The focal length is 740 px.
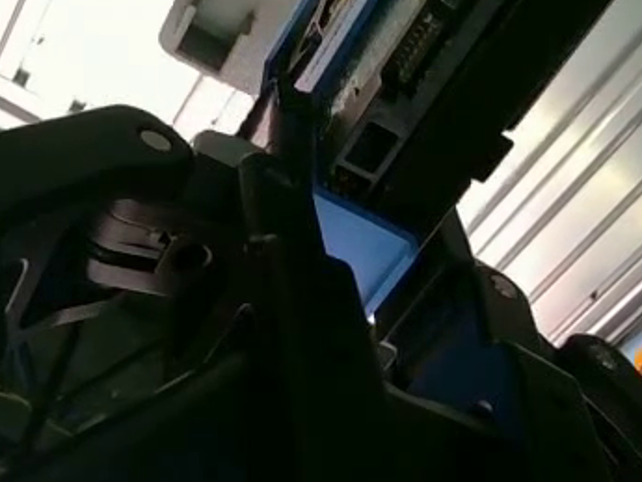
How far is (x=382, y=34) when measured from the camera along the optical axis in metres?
0.13

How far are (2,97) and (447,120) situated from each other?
0.43 meters

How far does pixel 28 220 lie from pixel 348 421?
0.04m

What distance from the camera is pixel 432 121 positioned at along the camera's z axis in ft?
0.41

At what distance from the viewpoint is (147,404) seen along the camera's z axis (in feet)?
0.25

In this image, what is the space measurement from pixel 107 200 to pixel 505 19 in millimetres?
67

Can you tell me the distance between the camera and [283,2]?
1.433 ft

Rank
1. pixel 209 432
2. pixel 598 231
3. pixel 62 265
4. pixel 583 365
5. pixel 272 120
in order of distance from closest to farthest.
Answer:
pixel 209 432, pixel 62 265, pixel 583 365, pixel 272 120, pixel 598 231

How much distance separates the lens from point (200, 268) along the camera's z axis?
4.51 inches

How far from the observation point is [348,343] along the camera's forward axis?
3.47 inches

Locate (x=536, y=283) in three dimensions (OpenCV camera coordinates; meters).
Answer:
(0.163, 0.032, 0.565)

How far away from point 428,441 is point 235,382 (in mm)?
24

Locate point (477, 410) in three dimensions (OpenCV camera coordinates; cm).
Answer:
(2.2, 2.4, 10.5)

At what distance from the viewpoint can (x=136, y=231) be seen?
0.355 feet

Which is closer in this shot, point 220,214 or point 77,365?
point 220,214

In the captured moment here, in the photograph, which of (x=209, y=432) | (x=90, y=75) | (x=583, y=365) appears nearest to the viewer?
(x=209, y=432)

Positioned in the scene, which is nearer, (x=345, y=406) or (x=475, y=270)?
(x=345, y=406)

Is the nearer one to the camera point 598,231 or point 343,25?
point 343,25

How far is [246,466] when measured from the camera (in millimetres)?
75

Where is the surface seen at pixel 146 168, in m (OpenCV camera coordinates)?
(-0.025, -0.010, 0.104)

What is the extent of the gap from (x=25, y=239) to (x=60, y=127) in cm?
1.9

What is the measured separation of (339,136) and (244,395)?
0.212 ft

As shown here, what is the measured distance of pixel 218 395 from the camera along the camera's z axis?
0.267ft
